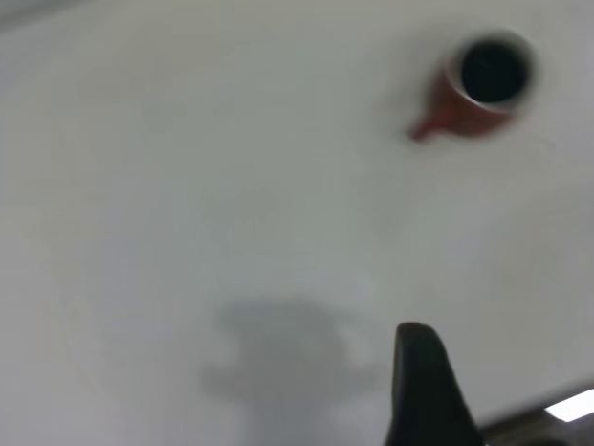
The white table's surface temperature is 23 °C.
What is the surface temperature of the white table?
The table's surface temperature is 23 °C.
Give the depth of the cup at (478, 89) relative to the camera. Report lengths in m. Digits only.
0.526
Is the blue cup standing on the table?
The cup is red, not blue.
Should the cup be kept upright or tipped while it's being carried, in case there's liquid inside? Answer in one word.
Upright
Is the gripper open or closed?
Only one dark finger is clearly in view, so I can't tell whether the gripper is open or closed.
Find the distance between the spot at (554, 45) and the camera. Report lengths in m. Digits only.
0.607
